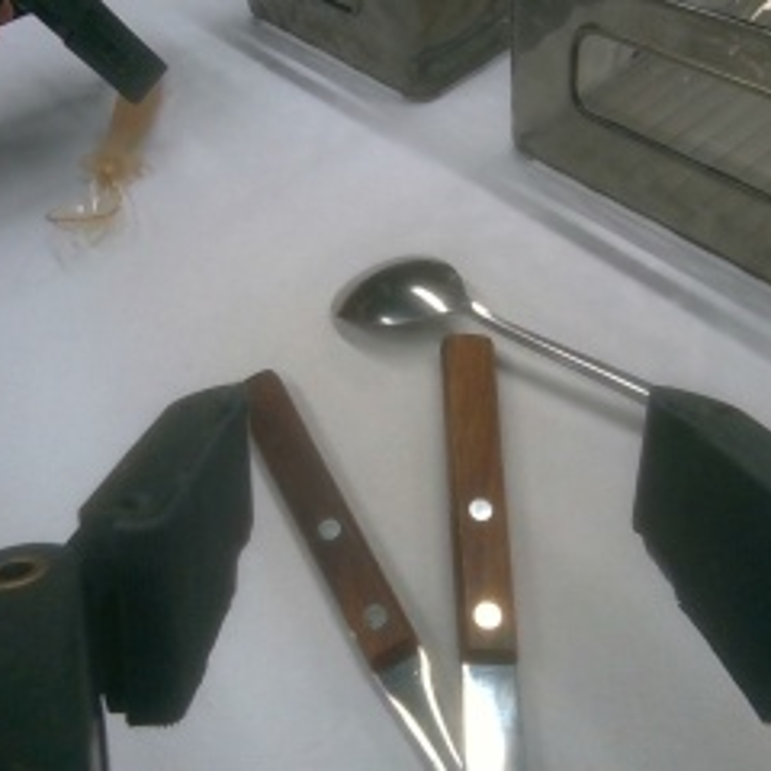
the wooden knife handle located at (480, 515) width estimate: 1.3 cm
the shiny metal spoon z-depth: 23.1 cm
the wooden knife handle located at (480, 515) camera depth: 17.9 cm
